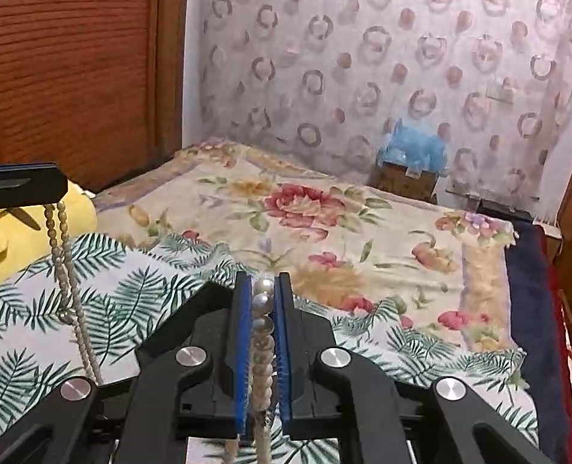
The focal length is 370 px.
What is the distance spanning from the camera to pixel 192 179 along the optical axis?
4.247 ft

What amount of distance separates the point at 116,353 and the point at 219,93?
2.167 meters

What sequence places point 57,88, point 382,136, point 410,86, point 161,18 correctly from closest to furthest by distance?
point 57,88
point 161,18
point 410,86
point 382,136

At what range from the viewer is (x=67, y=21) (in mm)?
818

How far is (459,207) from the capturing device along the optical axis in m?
2.020

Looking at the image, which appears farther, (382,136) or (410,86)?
(382,136)

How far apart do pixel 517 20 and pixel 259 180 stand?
1.609 meters

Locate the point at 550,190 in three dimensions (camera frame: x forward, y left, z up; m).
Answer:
(1.775, -1.563, 0.198)

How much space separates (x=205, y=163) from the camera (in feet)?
4.625

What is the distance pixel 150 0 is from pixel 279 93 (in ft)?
3.700

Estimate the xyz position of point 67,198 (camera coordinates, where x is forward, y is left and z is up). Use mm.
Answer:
(743, 500, 67)

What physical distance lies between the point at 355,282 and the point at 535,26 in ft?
5.607

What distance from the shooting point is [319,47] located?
1913 mm

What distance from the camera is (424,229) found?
1229 mm

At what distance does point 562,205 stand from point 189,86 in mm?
2506

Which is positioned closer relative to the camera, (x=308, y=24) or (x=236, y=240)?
(x=236, y=240)

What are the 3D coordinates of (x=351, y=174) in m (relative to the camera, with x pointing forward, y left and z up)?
(2.206, -0.397, 0.346)

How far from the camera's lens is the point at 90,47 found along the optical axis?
941 mm

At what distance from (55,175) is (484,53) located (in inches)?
81.99

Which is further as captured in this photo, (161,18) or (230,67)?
(230,67)

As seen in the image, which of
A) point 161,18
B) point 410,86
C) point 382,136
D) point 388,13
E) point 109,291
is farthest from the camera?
point 382,136

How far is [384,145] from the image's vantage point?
2070mm

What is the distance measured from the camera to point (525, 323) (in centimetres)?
84.6
